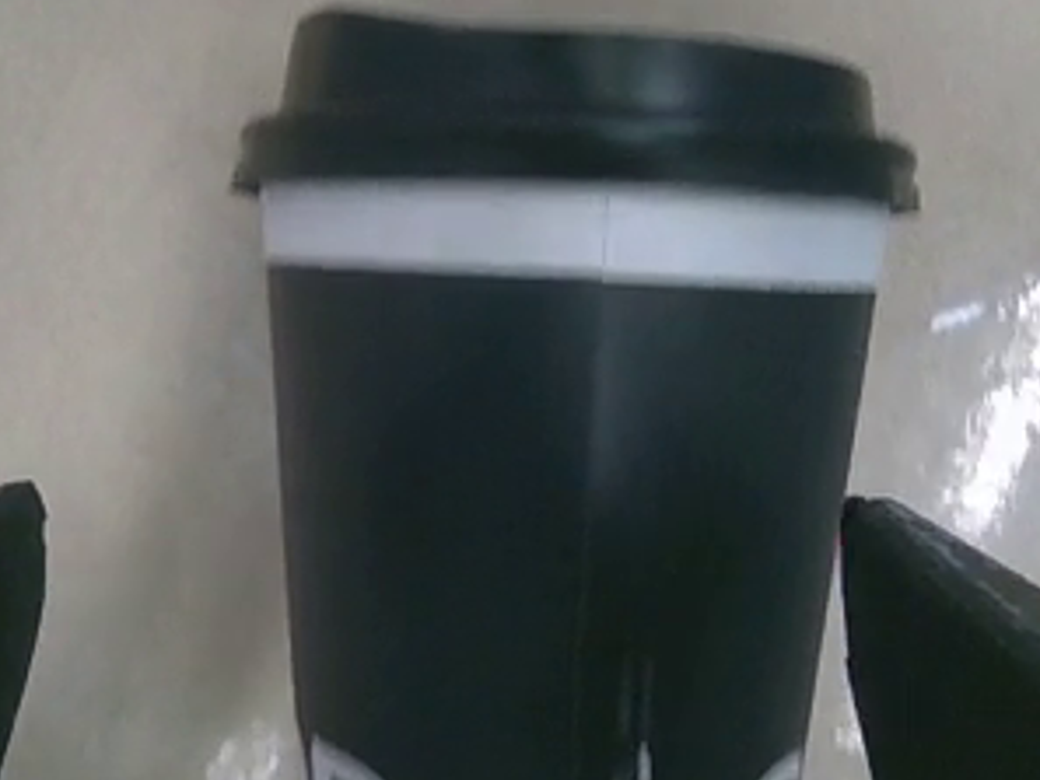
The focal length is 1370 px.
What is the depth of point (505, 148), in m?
0.146
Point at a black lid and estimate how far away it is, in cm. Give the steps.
Pixel: (393, 99)
Endpoints: (283, 100), (868, 116)
Apparent size = √((868 - 283)² + (116 - 100)²) = 585 px
Real size ≈ 7.1 cm
Depth = focal length × real size / apparent size = 1370 × 7.1 / 585 = 16.6 cm
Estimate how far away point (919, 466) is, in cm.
23.0
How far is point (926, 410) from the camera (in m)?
0.231
